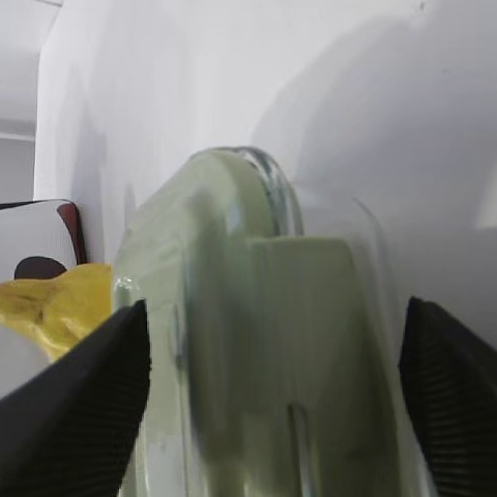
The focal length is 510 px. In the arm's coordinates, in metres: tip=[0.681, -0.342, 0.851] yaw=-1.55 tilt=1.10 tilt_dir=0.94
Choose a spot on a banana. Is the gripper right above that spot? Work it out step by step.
Banana: pixel (56, 311)
Where the gripper would land: (273, 336)
Error right in the picture ~ -0.228 m
Error up in the picture ~ 0.004 m
Picture right, in the arm's axes = (cos(yaw), sin(yaw)) = (cos(-1.55), sin(-1.55)) = (0.021, -1.000)
Picture up, in the arm's axes = (-sin(yaw), cos(yaw)) = (1.000, 0.021)
Move = error right * picture right + error up * picture up = -0.228 * (0.021, -1.000) + 0.004 * (1.000, 0.021) = (-0.001, 0.228) m
Goal = tip + move = (0.681, -0.342) + (-0.001, 0.228) = (0.680, -0.114) m
Length of the move = sqrt((-0.001)**2 + 0.228**2) = 0.228 m
Lined up (within 0.02 m)? 0.228 >= 0.02, so no
